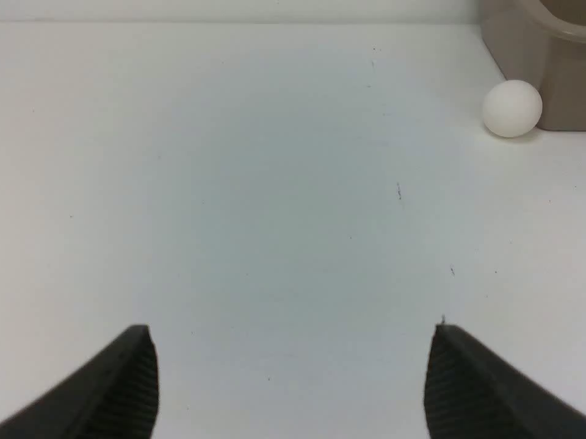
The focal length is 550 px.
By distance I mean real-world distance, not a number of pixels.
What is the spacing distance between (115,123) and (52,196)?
85mm

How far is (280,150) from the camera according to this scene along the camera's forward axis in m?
0.385

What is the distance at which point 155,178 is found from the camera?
35.5 cm

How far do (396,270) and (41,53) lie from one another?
1.175 ft

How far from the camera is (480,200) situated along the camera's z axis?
0.359 meters

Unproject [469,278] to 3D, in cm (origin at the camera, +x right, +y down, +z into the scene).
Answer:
(9.8, 3.3, 30.8)

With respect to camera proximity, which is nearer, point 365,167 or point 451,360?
point 451,360

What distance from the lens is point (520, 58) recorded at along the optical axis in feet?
1.354

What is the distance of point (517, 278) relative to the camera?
31.1cm

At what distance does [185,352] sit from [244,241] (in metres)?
0.080

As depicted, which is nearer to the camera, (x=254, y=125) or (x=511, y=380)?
(x=511, y=380)

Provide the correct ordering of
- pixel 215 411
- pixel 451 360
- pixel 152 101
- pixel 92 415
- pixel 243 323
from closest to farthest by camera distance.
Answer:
1. pixel 92 415
2. pixel 451 360
3. pixel 215 411
4. pixel 243 323
5. pixel 152 101

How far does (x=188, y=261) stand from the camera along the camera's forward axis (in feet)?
0.998

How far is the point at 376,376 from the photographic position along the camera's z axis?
0.259 meters

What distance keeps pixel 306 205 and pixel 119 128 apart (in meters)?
0.152

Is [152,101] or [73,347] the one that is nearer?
[73,347]

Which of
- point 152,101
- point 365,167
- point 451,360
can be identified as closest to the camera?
point 451,360

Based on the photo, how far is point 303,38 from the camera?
521 mm

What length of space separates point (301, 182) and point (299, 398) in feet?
0.507

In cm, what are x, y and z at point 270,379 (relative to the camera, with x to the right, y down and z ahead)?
(-1.0, 7.4, 25.4)

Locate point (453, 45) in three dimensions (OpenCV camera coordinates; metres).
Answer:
(0.152, -0.165, 0.528)

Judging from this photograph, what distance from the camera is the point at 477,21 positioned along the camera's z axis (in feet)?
1.846

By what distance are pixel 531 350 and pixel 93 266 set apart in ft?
0.756
